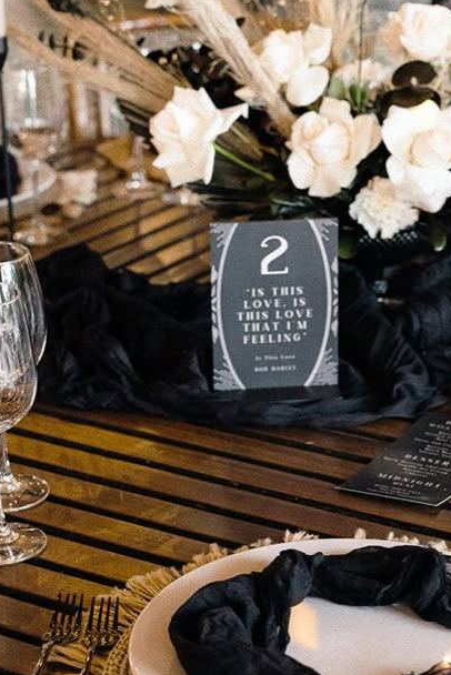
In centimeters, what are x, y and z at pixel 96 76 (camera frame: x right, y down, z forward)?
(-13, -27, 156)

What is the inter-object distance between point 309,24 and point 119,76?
0.71 feet

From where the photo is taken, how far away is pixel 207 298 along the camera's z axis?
1.65 meters

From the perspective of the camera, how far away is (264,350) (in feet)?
4.84

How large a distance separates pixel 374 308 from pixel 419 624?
2.00ft

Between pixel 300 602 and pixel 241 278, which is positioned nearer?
pixel 300 602

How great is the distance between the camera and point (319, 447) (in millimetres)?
1383

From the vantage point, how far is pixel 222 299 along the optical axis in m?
1.45

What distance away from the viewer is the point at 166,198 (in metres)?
2.14

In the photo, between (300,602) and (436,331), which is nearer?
(300,602)

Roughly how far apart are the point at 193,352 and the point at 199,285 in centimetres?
21

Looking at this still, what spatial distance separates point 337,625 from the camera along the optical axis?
39.6 inches

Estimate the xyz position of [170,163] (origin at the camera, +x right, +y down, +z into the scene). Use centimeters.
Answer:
(-5, -17, 147)

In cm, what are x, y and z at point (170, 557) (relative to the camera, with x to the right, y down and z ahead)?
(-4, 17, 117)

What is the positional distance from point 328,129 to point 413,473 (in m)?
0.37

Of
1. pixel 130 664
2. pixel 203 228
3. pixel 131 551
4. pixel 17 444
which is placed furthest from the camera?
pixel 203 228

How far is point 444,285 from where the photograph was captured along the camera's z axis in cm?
165

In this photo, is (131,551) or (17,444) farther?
(17,444)

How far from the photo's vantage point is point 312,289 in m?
1.46

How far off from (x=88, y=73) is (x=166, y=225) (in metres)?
0.50

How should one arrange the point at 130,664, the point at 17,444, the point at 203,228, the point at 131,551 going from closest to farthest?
the point at 130,664 → the point at 131,551 → the point at 17,444 → the point at 203,228

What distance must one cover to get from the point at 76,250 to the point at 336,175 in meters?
0.44

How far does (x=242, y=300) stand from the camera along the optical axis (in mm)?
1455
